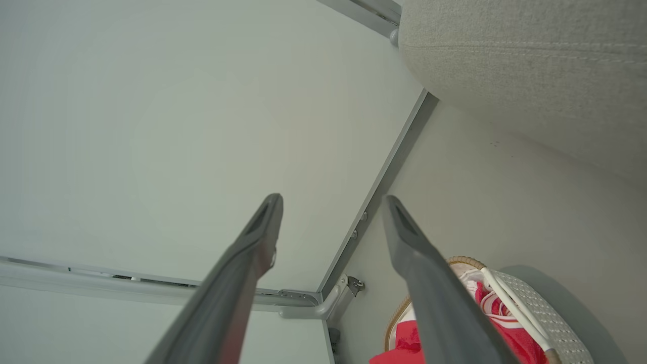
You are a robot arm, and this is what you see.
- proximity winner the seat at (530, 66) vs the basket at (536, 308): The seat.
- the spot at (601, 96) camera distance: 16 centimetres.
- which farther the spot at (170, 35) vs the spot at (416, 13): The spot at (170, 35).
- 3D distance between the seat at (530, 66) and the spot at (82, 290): 106 centimetres.
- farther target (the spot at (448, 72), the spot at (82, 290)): The spot at (82, 290).
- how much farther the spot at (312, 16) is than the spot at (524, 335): 27 centimetres.
